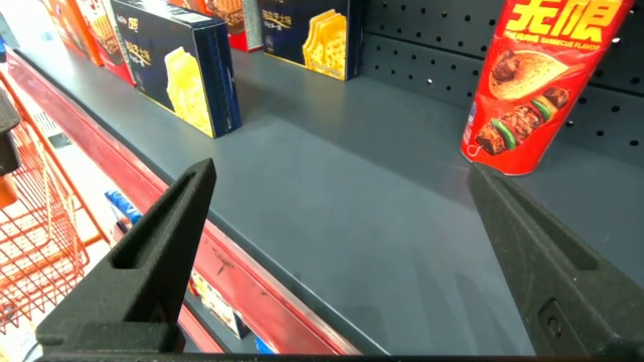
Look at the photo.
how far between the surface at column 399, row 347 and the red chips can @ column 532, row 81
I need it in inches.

About 9 in.

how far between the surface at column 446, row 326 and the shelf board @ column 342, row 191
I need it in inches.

About 5 in.

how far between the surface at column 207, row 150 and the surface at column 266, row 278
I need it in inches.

About 7 in.

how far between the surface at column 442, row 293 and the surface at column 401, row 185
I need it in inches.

About 4 in.

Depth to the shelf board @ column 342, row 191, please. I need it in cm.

Around 29 cm.

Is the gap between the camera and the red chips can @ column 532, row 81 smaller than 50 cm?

Yes

